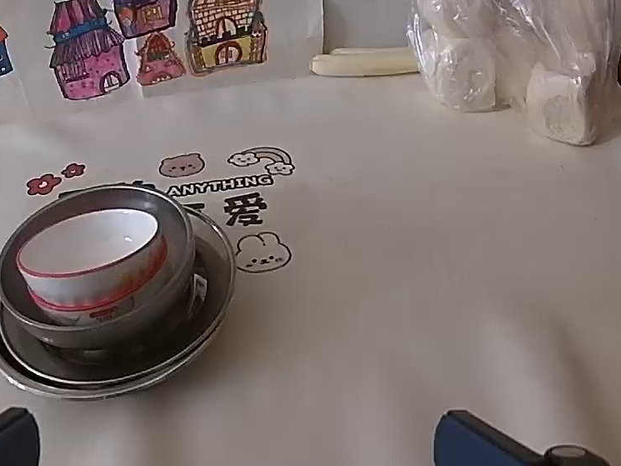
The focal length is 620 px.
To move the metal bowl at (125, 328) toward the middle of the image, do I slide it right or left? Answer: right
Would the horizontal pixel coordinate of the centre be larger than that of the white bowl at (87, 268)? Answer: yes
